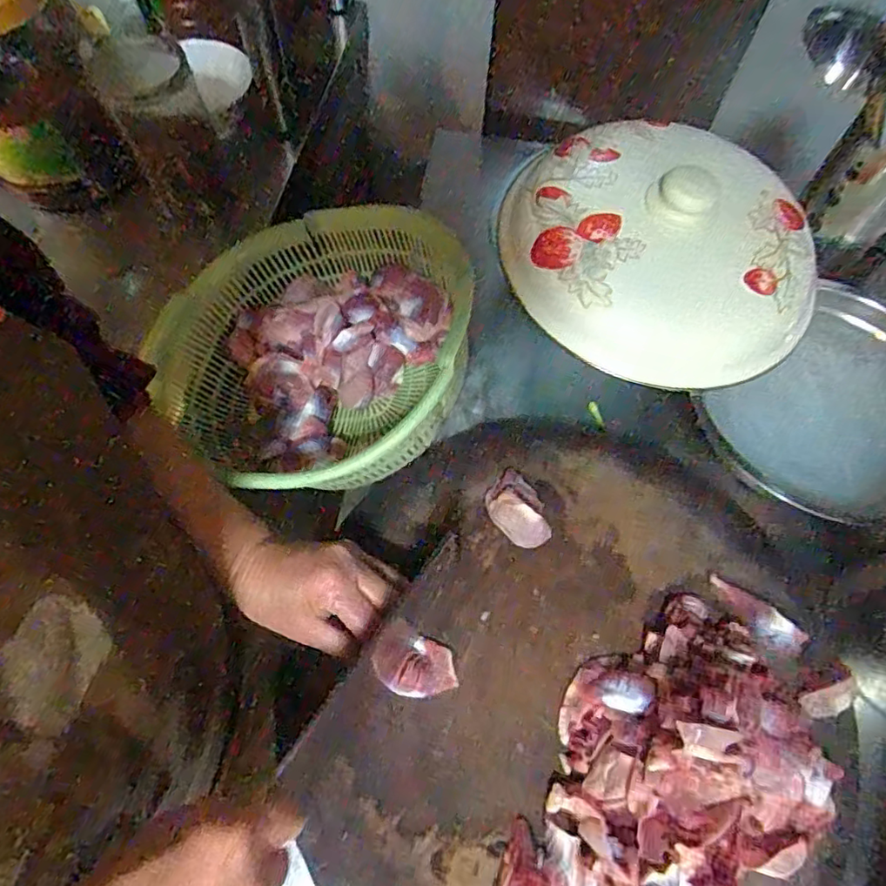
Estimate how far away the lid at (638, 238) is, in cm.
48.0
